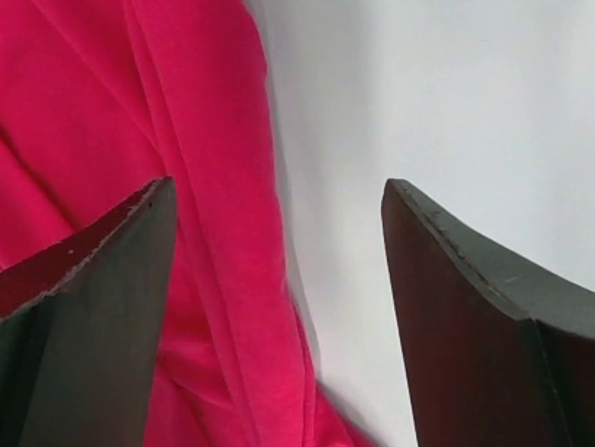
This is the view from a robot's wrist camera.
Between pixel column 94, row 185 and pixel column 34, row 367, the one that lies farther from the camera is pixel column 94, row 185.
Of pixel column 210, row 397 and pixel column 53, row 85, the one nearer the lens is pixel column 53, row 85.
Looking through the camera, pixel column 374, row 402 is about 11 inches away.
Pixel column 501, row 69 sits 9 inches from the camera.
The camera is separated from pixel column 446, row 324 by 4 inches.
